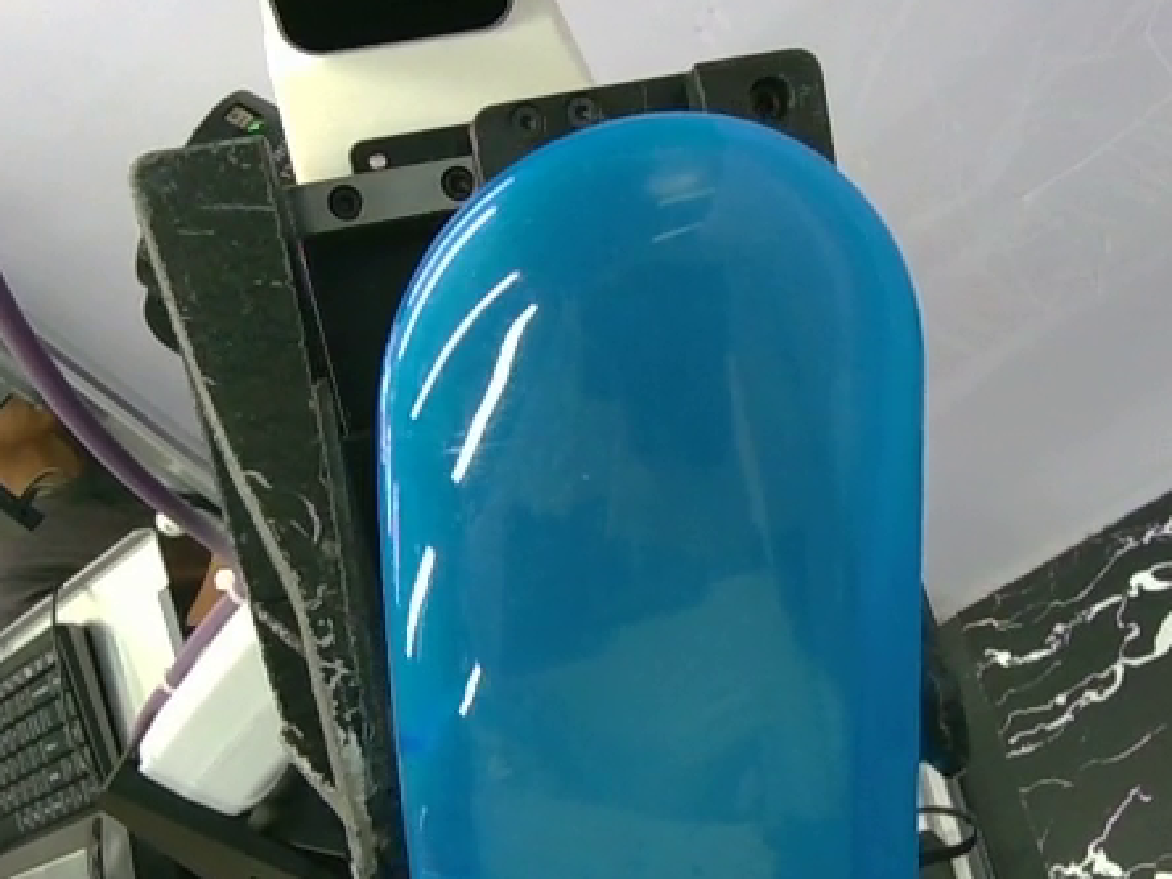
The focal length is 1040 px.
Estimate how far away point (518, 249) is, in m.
0.093
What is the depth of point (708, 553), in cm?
9.9
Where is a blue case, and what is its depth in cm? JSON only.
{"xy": [655, 365], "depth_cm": 9.5}
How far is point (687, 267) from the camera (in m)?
0.093
